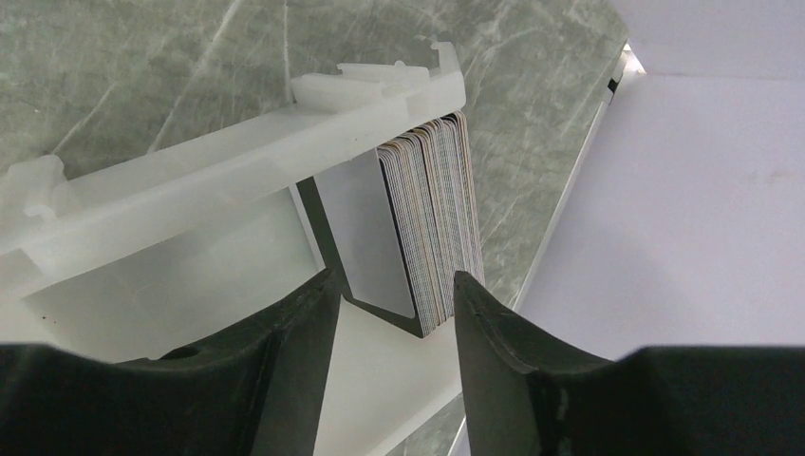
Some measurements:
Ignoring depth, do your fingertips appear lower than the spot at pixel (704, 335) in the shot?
No.
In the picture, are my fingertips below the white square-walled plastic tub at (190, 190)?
Yes.
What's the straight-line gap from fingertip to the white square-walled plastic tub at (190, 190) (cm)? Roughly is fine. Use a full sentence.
Measured at the fingertips, my distance to the white square-walled plastic tub at (190, 190) is 8 centimetres.
